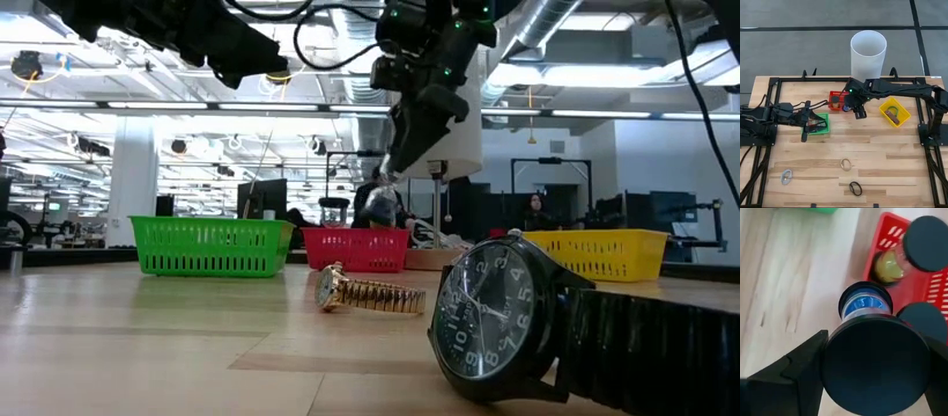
(1) Distance between end-effector fingertips and the jar at (x=876, y=369)? Roughly is fine. Use a full sentence.
Solution: Measured from the fingertips, the jar at (x=876, y=369) is 28 millimetres away.
